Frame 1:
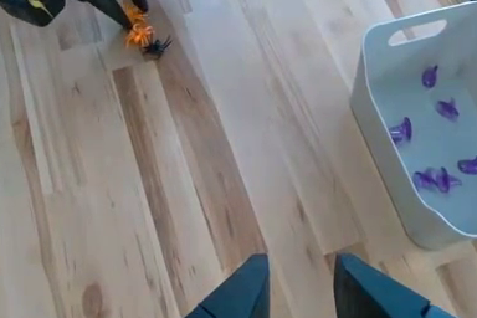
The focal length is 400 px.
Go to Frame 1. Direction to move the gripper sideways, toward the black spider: left.
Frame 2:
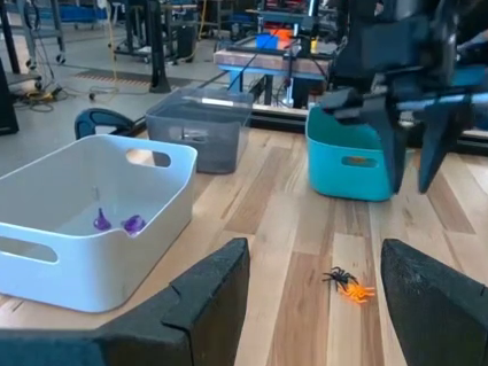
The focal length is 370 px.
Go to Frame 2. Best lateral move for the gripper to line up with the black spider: right.
